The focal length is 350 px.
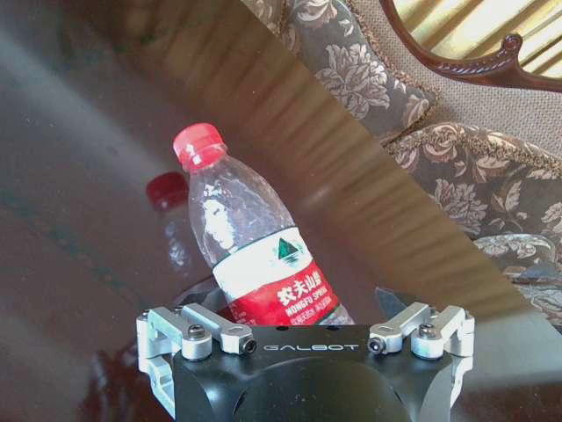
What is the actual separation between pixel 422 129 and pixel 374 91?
0.256 meters

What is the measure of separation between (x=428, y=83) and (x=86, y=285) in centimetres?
148.7

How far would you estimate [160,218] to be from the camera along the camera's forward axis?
22.2 centimetres

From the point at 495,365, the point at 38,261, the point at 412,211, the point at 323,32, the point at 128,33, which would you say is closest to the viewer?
the point at 38,261

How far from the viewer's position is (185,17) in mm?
357

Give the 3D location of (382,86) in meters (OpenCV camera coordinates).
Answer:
(0.377, -0.489, 1.304)

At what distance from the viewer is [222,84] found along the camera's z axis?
1.111 feet

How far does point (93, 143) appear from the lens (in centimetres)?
22.6

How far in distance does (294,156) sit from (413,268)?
0.594 ft

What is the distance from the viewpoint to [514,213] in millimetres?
1366

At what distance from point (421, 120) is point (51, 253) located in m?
1.430

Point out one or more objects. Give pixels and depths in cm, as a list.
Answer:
- bottle (255,246): 18.3 cm

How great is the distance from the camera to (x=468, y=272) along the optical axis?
18.05 inches

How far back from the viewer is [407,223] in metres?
0.425

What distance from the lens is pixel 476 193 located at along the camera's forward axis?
4.480 feet

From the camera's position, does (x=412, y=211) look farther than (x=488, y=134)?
No

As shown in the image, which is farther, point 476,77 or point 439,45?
point 439,45

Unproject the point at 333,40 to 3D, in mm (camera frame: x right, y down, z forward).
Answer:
(181, -627, 1233)
